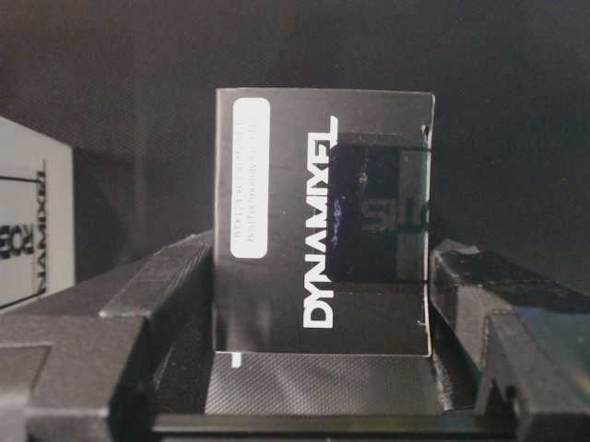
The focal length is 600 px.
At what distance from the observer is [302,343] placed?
0.14 m

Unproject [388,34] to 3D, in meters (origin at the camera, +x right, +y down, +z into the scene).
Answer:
(0.029, -0.059, 0.181)

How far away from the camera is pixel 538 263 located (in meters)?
0.18

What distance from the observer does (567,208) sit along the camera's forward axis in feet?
0.60

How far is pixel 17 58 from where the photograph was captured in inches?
7.05

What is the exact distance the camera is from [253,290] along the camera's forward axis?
14.0 centimetres

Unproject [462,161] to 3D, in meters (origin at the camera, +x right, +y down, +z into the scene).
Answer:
(0.052, -0.021, 0.182)

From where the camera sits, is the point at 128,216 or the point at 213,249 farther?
the point at 128,216

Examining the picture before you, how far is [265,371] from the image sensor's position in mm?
181

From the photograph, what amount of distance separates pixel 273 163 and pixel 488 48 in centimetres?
8.6

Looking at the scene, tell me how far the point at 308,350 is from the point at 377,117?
0.06 metres

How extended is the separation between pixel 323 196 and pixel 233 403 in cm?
7.6

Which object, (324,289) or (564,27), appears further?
(564,27)

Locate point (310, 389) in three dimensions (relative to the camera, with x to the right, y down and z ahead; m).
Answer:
(0.006, 0.049, 0.181)

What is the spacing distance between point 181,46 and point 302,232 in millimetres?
77

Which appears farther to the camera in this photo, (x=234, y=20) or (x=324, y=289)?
(x=234, y=20)

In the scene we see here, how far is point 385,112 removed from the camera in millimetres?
141

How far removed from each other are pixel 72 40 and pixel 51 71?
11 millimetres

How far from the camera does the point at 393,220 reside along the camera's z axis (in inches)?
5.54

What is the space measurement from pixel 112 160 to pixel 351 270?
0.275ft

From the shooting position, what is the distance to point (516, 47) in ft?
0.60
